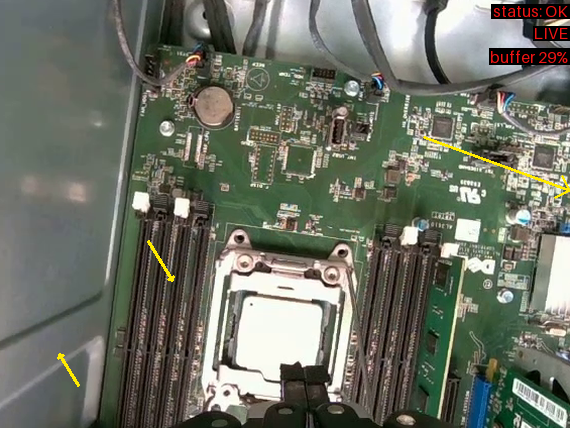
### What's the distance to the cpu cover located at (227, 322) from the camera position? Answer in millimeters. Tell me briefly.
212 millimeters from the camera.

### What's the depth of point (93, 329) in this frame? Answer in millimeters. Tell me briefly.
I'd say 195 millimeters.

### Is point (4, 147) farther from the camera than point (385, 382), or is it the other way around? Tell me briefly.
That's point (385, 382).

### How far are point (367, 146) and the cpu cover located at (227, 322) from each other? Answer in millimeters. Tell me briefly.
That's roughly 121 millimeters.

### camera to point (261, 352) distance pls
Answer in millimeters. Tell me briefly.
206 millimeters.

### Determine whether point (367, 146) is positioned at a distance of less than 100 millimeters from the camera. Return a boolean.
false

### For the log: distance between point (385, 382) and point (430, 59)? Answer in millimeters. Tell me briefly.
roughly 178 millimeters

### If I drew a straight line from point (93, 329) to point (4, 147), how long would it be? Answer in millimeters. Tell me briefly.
I'd say 111 millimeters.

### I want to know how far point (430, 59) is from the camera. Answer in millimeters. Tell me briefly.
Close to 221 millimeters.

